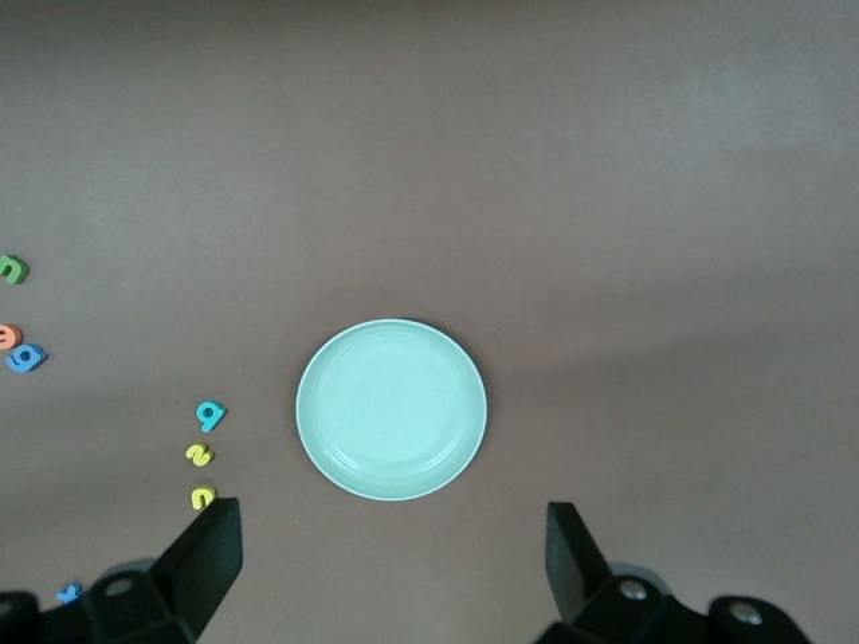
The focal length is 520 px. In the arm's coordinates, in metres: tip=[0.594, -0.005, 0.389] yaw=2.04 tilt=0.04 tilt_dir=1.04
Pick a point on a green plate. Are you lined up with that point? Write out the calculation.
Green plate: pixel (391, 408)
Where the gripper would land: (411, 329)
Offset right in the image: about -0.022 m
Offset up in the image: about -0.088 m
Image right, in the arm's axes = (cos(yaw), sin(yaw)) = (cos(2.04), sin(2.04)) = (-0.452, 0.892)
Image up, in the arm's axes = (-sin(yaw), cos(yaw)) = (-0.892, -0.452)
Move = offset right * image right + offset up * image up = -0.022 * (-0.452, 0.892) + (-0.088) * (-0.892, -0.452) = (0.088, 0.020) m
New position = tip + move = (0.594, -0.005) + (0.088, 0.020) = (0.682, 0.015) m
Distance to move = sqrt(0.088^2 + 0.020^2) = 0.090 m
Lined up (within 0.02 m)? 0.090 >= 0.02, so no
